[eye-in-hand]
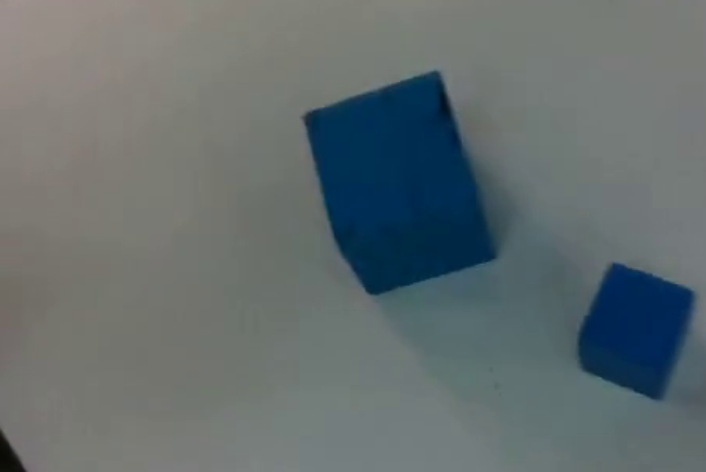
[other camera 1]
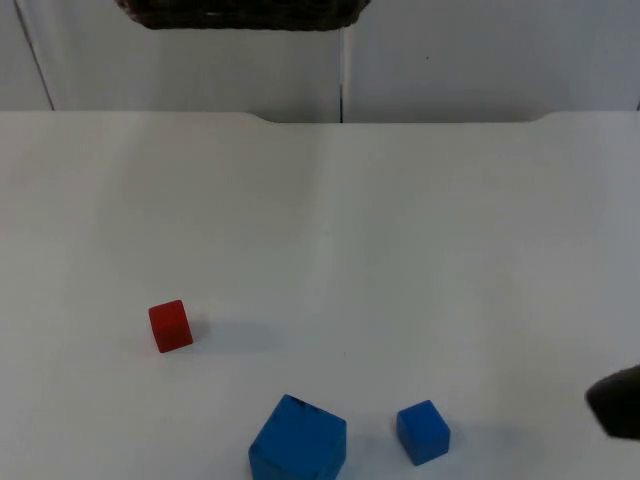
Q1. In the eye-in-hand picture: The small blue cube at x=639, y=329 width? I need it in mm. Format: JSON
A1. {"result_mm": 32}

